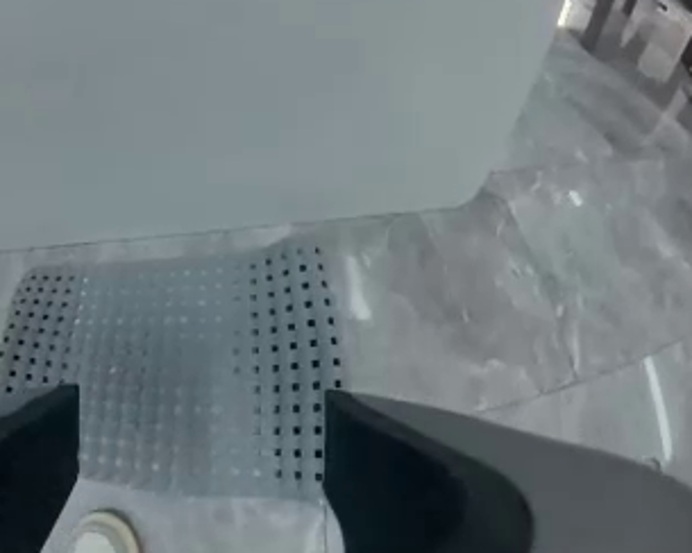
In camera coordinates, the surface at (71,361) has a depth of 42.3 centimeters.
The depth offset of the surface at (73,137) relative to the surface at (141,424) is -11.1 centimeters.
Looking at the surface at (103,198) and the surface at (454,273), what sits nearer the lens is the surface at (103,198).
